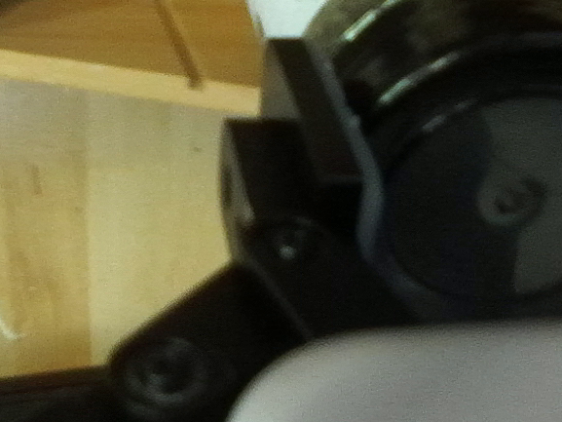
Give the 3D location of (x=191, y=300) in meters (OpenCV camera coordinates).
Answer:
(-0.011, 0.011, 0.124)

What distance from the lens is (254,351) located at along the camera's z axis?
0.117 metres

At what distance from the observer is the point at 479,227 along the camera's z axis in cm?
15.8

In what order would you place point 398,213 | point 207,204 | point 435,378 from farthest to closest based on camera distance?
1. point 207,204
2. point 398,213
3. point 435,378

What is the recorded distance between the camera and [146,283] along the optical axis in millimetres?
375

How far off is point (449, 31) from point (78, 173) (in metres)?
0.211

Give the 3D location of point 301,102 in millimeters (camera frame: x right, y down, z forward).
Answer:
(3, -16, 150)

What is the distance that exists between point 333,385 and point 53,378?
0.311 meters

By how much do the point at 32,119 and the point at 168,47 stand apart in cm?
7.4

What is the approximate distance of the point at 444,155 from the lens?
14.9 cm

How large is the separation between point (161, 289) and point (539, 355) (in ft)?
0.953

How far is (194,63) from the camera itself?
0.261 meters

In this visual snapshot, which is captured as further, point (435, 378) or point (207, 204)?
point (207, 204)

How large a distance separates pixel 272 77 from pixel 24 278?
0.722 feet

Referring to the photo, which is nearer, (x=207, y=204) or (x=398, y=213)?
(x=398, y=213)

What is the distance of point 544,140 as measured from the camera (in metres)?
0.152

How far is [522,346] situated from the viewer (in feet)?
0.322

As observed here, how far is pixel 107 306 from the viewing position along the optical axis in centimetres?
37.5

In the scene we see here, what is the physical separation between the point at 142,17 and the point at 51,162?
76 mm

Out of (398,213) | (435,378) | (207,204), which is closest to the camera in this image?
(435,378)

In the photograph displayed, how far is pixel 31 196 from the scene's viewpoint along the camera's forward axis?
337 millimetres

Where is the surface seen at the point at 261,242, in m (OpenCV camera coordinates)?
(-0.003, 0.004, 0.126)
